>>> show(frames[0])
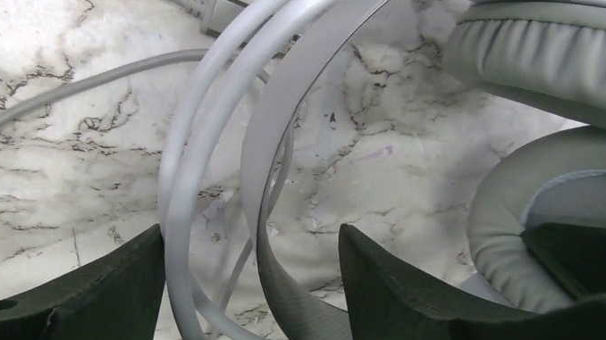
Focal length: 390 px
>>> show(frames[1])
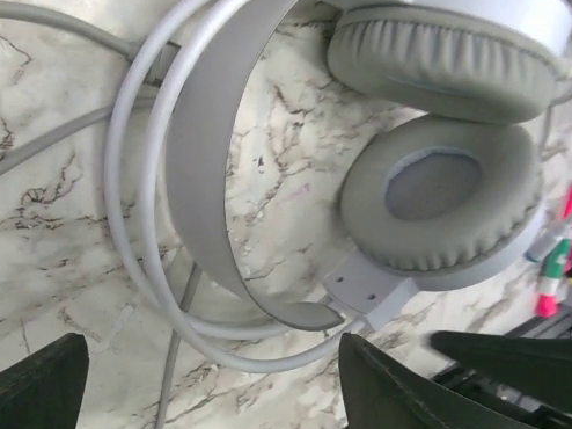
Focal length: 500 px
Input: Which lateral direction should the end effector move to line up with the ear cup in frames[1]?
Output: right
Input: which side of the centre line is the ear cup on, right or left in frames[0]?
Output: right
